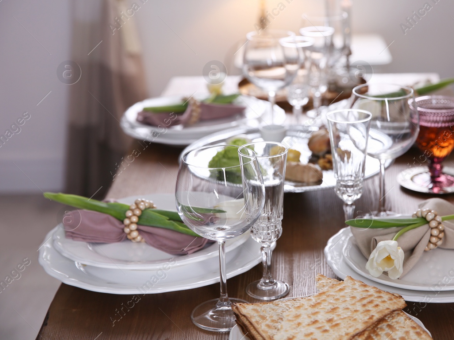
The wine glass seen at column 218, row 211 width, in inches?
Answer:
3.5 in
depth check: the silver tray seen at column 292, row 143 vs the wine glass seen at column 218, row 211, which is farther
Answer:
The silver tray
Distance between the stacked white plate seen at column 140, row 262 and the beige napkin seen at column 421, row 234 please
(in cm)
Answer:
34.6 cm
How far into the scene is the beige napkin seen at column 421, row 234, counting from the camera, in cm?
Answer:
99.7 cm
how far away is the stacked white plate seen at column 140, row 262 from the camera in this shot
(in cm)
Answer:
98.9 cm
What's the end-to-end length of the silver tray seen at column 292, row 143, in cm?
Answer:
31.9 cm
